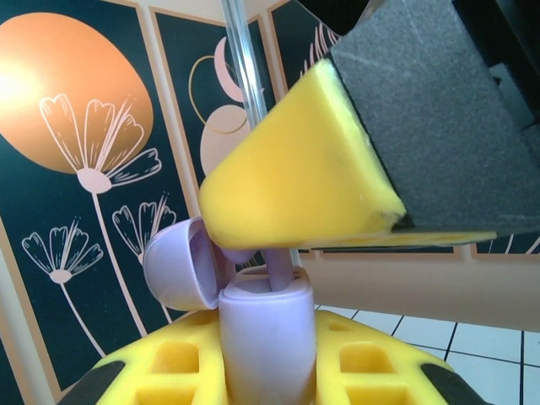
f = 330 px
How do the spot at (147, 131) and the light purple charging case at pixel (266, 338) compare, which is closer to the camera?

The light purple charging case at pixel (266, 338)

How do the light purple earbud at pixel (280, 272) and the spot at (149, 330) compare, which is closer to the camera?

The light purple earbud at pixel (280, 272)

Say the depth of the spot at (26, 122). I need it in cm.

49.2 centimeters

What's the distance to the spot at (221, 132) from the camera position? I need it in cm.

79.7 centimeters

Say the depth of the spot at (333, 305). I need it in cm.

82.7 centimeters

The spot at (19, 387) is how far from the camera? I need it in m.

0.459 meters

